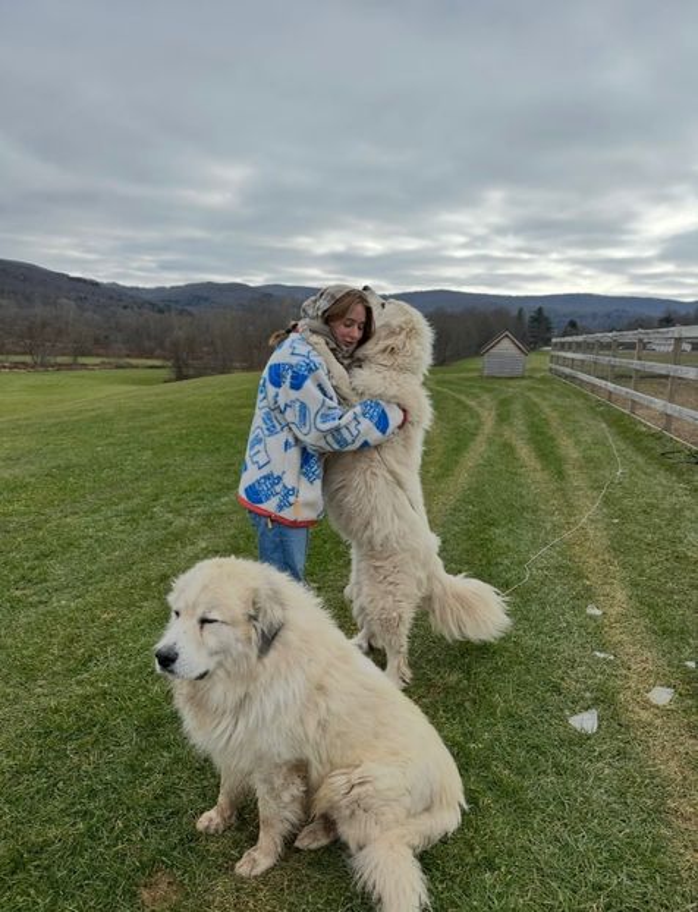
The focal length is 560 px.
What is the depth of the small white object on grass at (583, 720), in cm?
358.2
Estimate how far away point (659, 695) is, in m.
3.785
